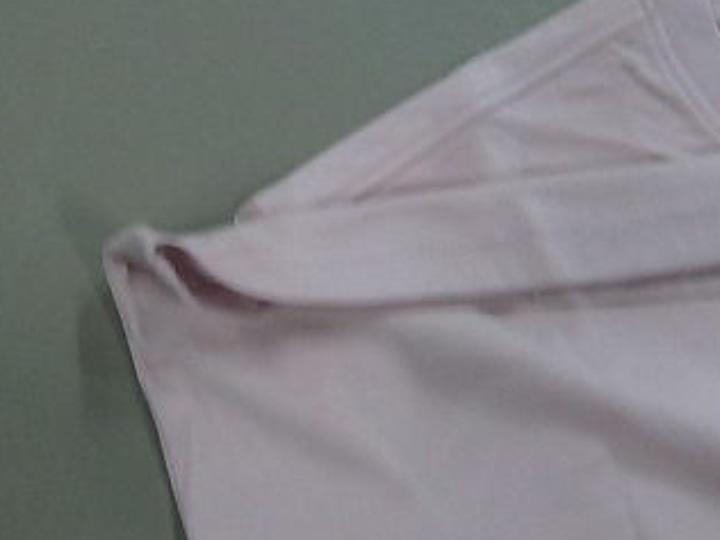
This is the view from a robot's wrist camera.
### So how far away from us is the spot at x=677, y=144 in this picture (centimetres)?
Approximately 29.1 cm

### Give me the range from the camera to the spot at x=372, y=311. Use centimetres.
Approximately 26.2 cm

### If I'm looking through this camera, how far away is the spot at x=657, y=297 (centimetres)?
Approximately 28.0 cm

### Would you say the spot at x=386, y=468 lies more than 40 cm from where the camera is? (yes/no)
No

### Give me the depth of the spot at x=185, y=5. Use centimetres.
Approximately 26.9 cm

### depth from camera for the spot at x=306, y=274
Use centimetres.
Approximately 25.8 cm

